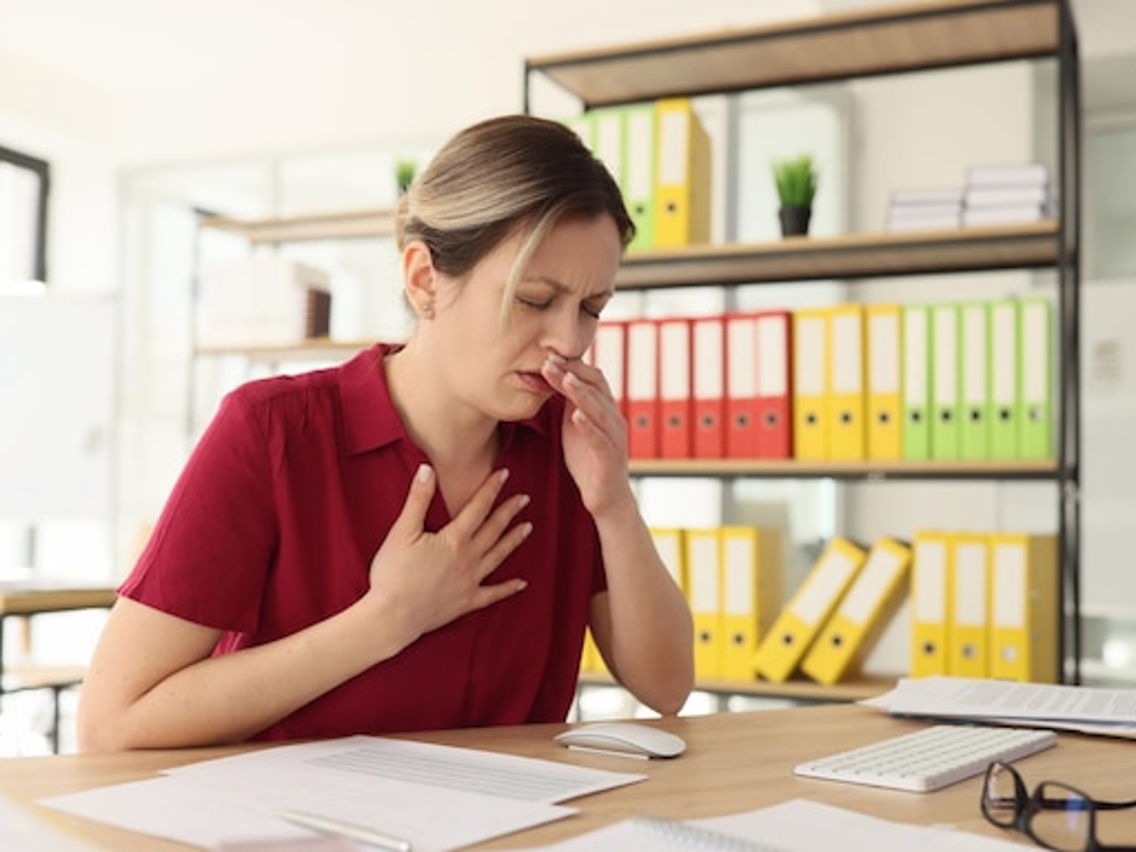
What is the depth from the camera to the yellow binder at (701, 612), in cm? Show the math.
Edge pixels: (703, 527), (703, 679)
True size across the view ≈ 34.1 cm
Size in pixels = 679 − 527 = 152 px
Focal length ≈ 1300 px
Depth = focal length × true size ÷ size in pixels = 1300 × 34.1 ÷ 152 = 291.6 cm
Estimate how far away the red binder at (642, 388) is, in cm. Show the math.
Edge pixels: (642, 319), (641, 459)
True size across the view ≈ 32.0 cm
Size in pixels = √((642 − 641)² + (459 − 319)²) = 140 px
Depth = focal length × true size ÷ size in pixels = 1300 × 32.0 ÷ 140 = 297.1 cm
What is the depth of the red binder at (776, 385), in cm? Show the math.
Edge pixels: (773, 311), (773, 459)
True size across the view ≈ 32.2 cm
Size in pixels = 459 − 311 = 148 px
Depth = focal length × true size ÷ size in pixels = 1300 × 32.2 ÷ 148 = 282.8 cm
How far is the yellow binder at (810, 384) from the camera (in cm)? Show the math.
Edge pixels: (810, 309), (809, 461)
True size across the view ≈ 33.1 cm
Size in pixels = √((810 − 809)² + (461 − 309)²) = 152 px
Depth = focal length × true size ÷ size in pixels = 1300 × 33.1 ÷ 152 = 283.1 cm
